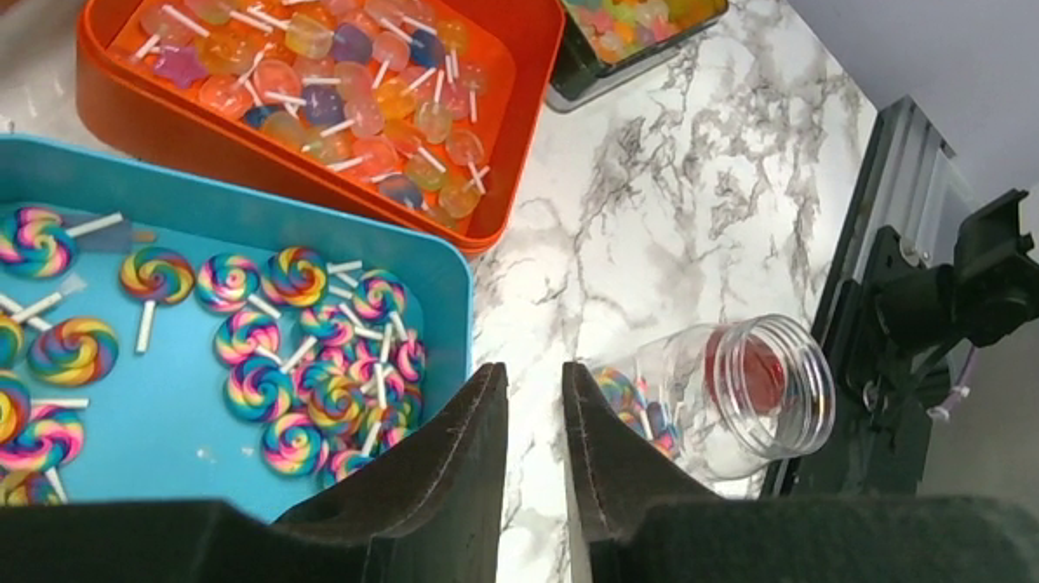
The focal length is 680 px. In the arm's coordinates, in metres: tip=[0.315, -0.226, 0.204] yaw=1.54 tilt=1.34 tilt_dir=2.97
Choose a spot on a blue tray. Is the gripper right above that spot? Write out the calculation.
Blue tray: pixel (164, 439)
Where the gripper would land: (317, 486)
Offset right in the image ≈ -0.061 m
Offset up in the image ≈ 0.012 m
Image right, in the arm's axes = (cos(yaw), sin(yaw)) = (cos(1.54), sin(1.54)) = (0.031, 1.000)
Image up, in the arm's axes = (-sin(yaw), cos(yaw)) = (-1.000, 0.031)
Move = offset right × image right + offset up × image up = -0.061 × (0.031, 1.000) + 0.012 × (-1.000, 0.031) = (-0.014, -0.061) m
Target = tip + move = (0.315, -0.226) + (-0.014, -0.061) = (0.301, -0.287) m
Distance to move = √((-0.014)² + (-0.061)²) = 0.063 m
Lined up (within 0.02 m)? 0.063 ≥ 0.02, so no
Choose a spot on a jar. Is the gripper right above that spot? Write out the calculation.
Jar: pixel (733, 397)
Where the gripper would land: (317, 486)
Offset right in the image ≈ 0.132 m
Offset up in the image ≈ 0.031 m
Image right, in the arm's axes = (cos(yaw), sin(yaw)) = (cos(1.54), sin(1.54)) = (0.031, 1.000)
Image up, in the arm's axes = (-sin(yaw), cos(yaw)) = (-1.000, 0.031)
Move = offset right × image right + offset up × image up = 0.132 × (0.031, 1.000) + 0.031 × (-1.000, 0.031) = (-0.027, 0.133) m
Target = tip + move = (0.315, -0.226) + (-0.027, 0.133) = (0.288, -0.093) m
Distance to move = √((-0.027)² + 0.133²) = 0.136 m
Lined up (within 0.02 m)? 0.136 ≥ 0.02, so no
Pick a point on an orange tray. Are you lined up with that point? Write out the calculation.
Orange tray: pixel (152, 119)
Where the gripper would land: (317, 486)
Offset right in the image ≈ -0.094 m
Offset up in the image ≈ 0.126 m
Image right, in the arm's axes = (cos(yaw), sin(yaw)) = (cos(1.54), sin(1.54)) = (0.031, 1.000)
Image up, in the arm's axes = (-sin(yaw), cos(yaw)) = (-1.000, 0.031)
Move = offset right × image right + offset up × image up = -0.094 × (0.031, 1.000) + 0.126 × (-1.000, 0.031) = (-0.129, -0.090) m
Target = tip + move = (0.315, -0.226) + (-0.129, -0.090) = (0.186, -0.316) m
Distance to move = √((-0.129)² + (-0.090)²) = 0.157 m
Lined up (within 0.02 m)? 0.157 ≥ 0.02, so no
